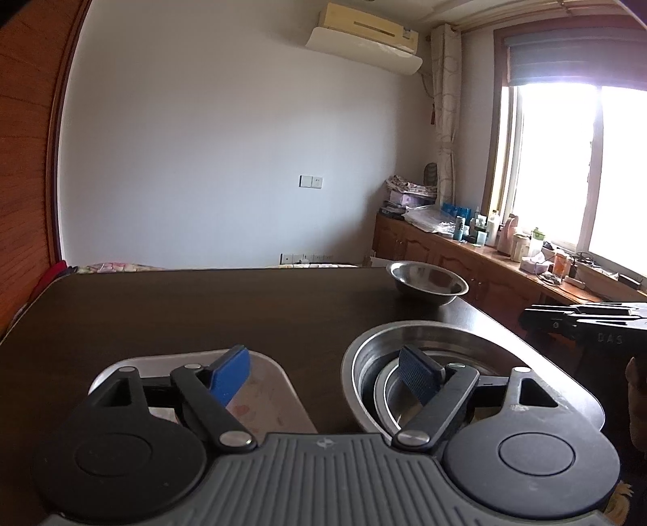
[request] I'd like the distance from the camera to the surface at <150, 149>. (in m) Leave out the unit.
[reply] 1.65
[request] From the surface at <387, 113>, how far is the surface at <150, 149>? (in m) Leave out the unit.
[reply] 1.78
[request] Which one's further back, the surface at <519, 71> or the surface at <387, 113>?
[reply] surface at <387, 113>
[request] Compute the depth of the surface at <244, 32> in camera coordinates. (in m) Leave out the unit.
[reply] 1.52
